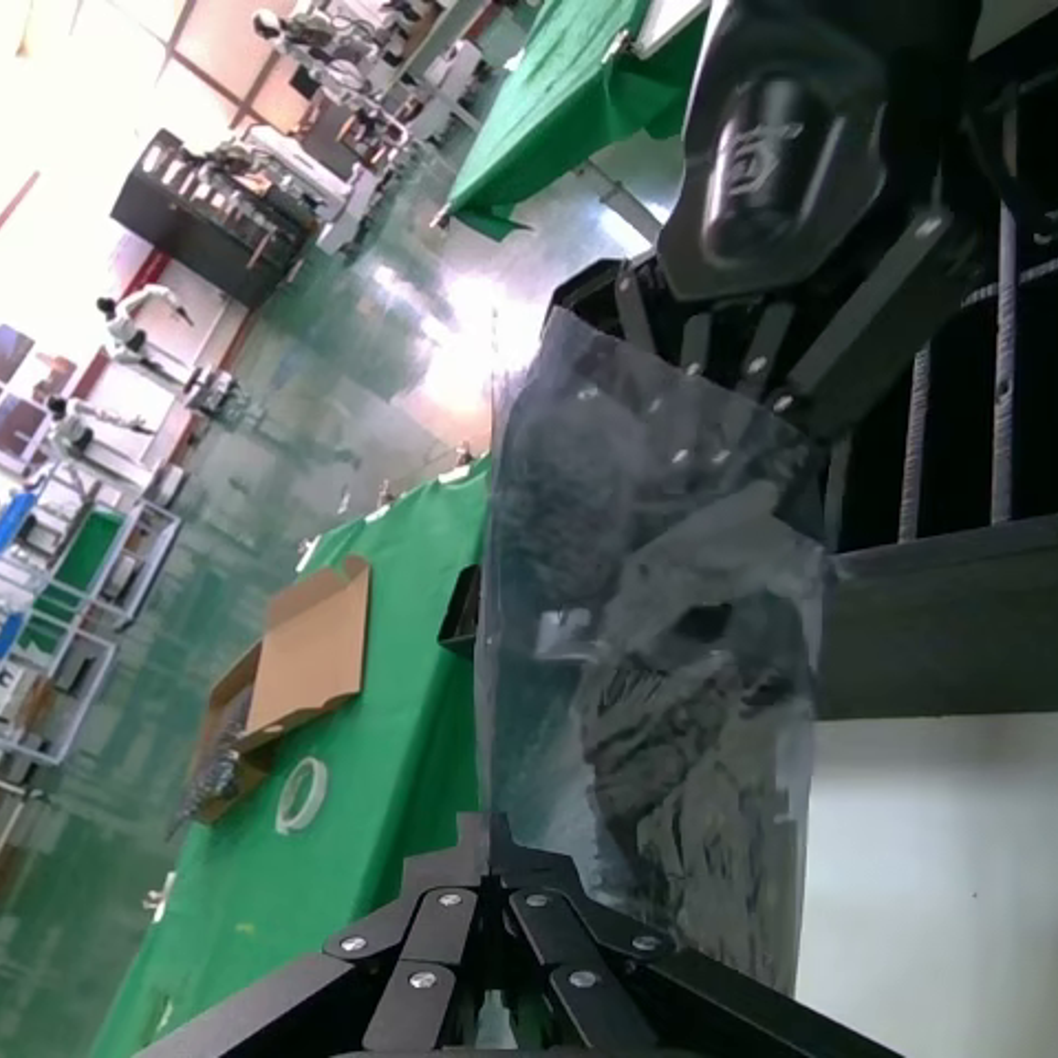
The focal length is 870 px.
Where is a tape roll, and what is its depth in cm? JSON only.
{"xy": [292, 816], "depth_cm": 104.6}
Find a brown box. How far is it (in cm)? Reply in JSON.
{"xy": [303, 671], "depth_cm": 116.9}
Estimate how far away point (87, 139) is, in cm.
754.4
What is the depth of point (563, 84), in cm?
160.7
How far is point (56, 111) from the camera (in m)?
7.439
